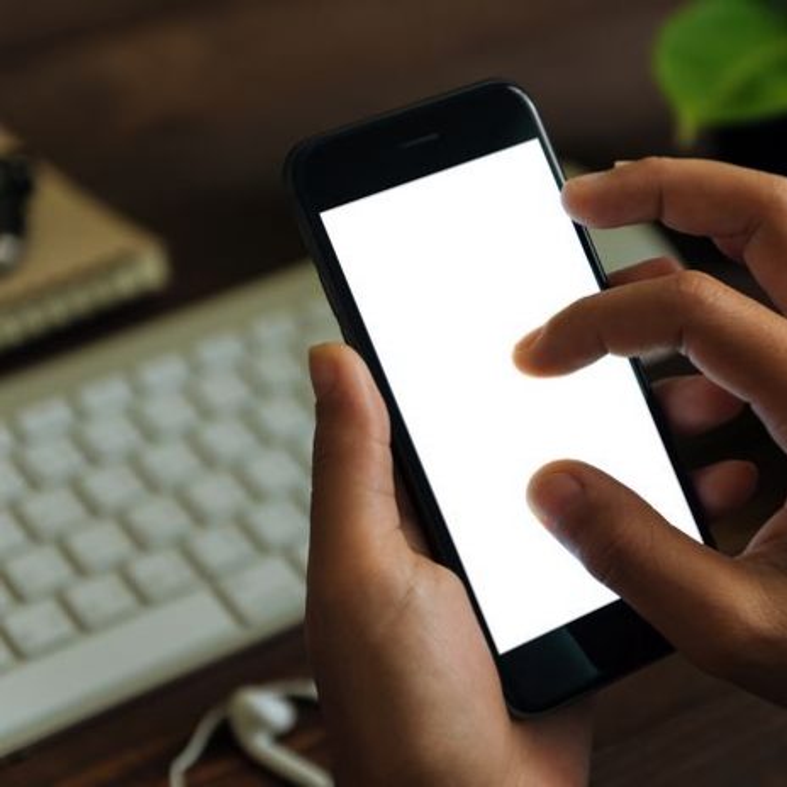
- distance camera to the point at (290, 323): 63 cm.
- spatial distance the point at (280, 677) to the smartphone located at (453, 382): 10 cm.
- the point at (321, 558) to the point at (31, 192) straight line: 23 cm.
- the smartphone located at (453, 382) depth value: 52 cm.
